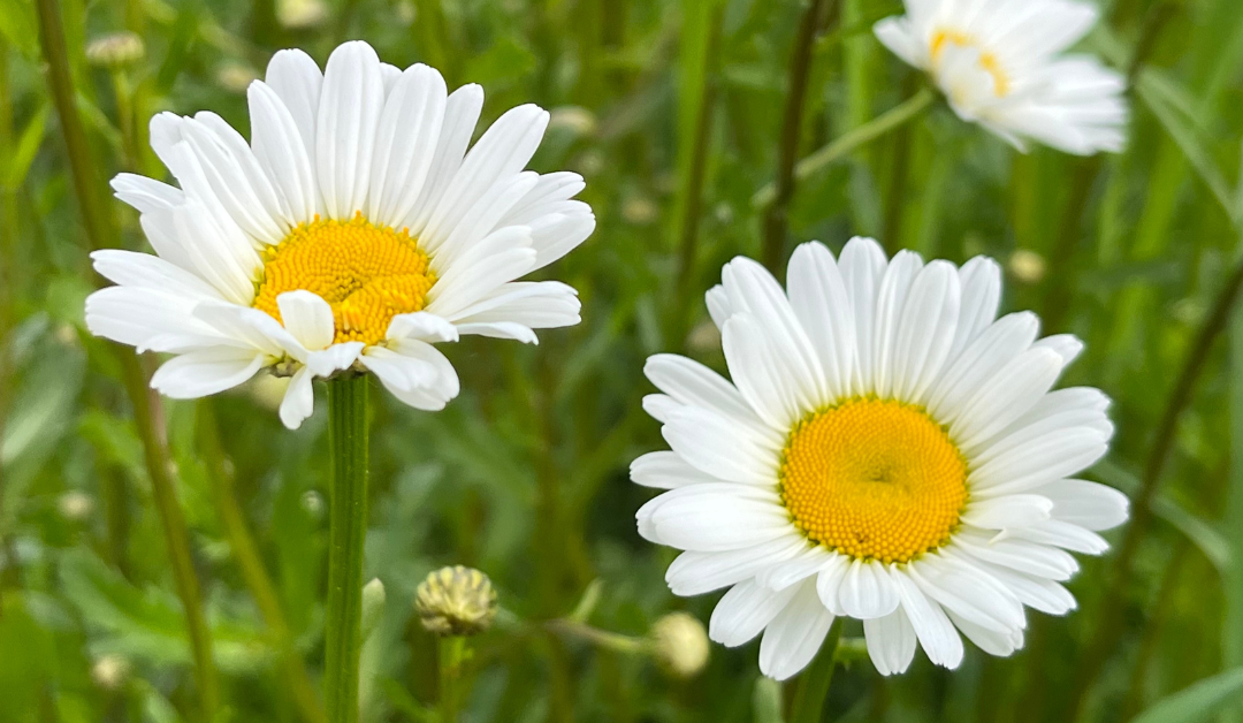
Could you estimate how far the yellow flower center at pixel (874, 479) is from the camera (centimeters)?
Approximately 17 centimeters
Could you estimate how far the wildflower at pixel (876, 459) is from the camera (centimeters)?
Approximately 18 centimeters
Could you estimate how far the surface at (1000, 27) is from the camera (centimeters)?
Approximately 26 centimeters
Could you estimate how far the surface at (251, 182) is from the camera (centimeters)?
Approximately 17 centimeters
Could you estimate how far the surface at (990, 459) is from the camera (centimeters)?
Approximately 18 centimeters
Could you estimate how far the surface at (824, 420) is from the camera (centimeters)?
Approximately 18 centimeters
